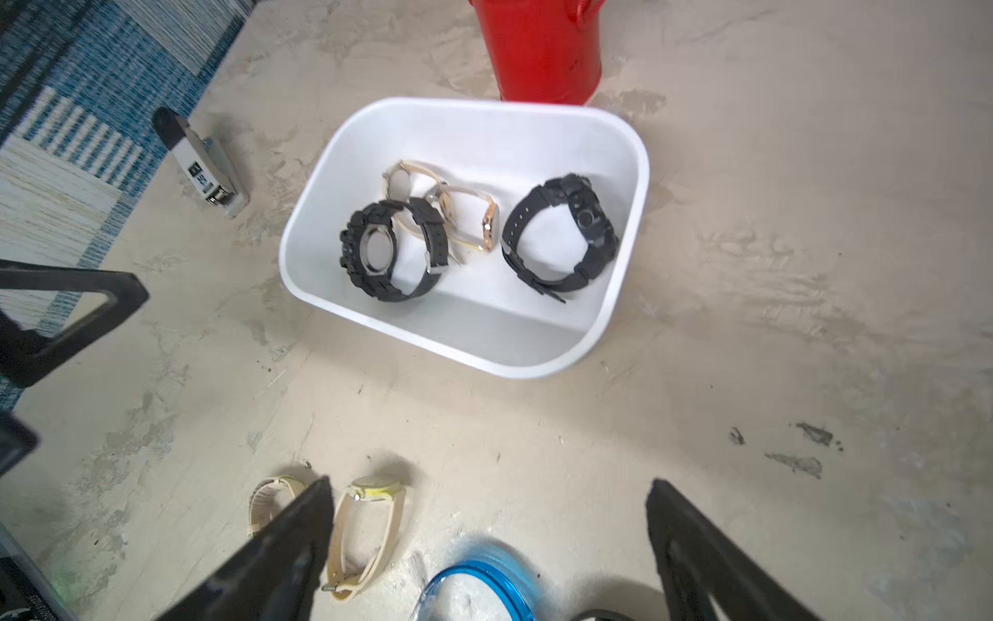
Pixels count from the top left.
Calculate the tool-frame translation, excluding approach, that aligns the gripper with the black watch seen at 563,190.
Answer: 4.7 centimeters to the right / 4.9 centimeters up
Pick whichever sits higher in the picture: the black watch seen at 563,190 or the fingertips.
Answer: the black watch seen at 563,190
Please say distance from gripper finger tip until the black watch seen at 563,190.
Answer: about 19.2 centimeters
